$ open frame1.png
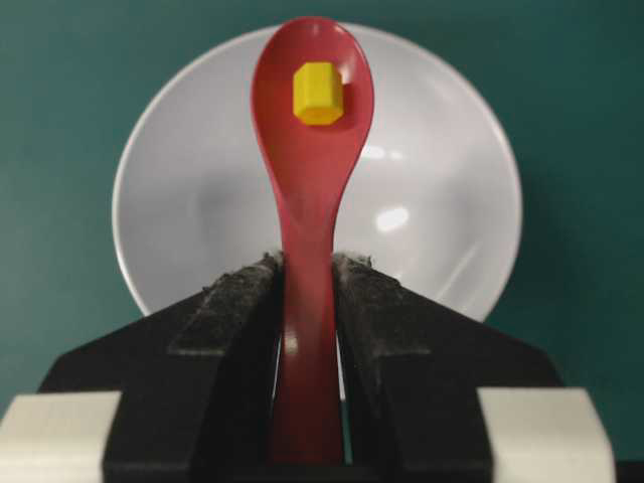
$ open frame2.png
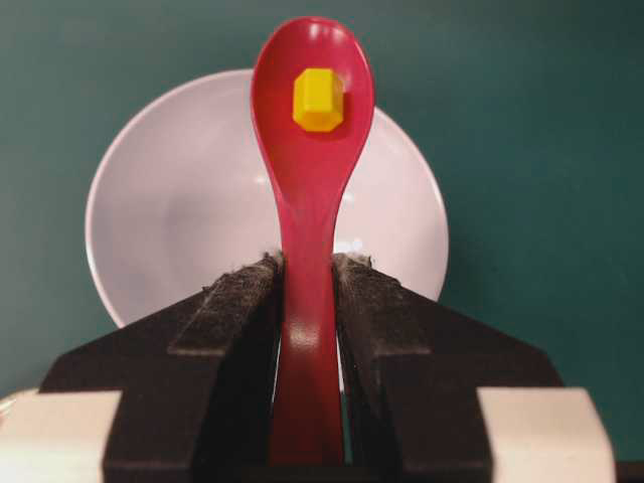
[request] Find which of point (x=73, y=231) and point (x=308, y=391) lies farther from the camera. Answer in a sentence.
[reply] I think point (x=73, y=231).
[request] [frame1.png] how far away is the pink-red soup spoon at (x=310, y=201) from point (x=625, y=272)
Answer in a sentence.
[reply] It comes to 7.9 in.
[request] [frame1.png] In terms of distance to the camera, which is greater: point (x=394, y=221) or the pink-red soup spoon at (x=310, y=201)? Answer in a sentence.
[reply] Point (x=394, y=221) is the more distant one.
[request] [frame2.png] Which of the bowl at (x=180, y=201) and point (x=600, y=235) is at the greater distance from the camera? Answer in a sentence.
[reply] Point (x=600, y=235) is deeper.
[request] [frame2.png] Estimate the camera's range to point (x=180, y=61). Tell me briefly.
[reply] About 15.0 in.
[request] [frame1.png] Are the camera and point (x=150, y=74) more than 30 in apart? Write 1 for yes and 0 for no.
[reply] 0
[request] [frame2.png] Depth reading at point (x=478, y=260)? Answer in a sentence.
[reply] It's about 14.2 in away.
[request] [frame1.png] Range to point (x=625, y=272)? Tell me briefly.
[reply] 12.0 in.
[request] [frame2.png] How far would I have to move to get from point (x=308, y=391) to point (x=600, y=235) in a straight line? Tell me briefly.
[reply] 11.1 in or so.
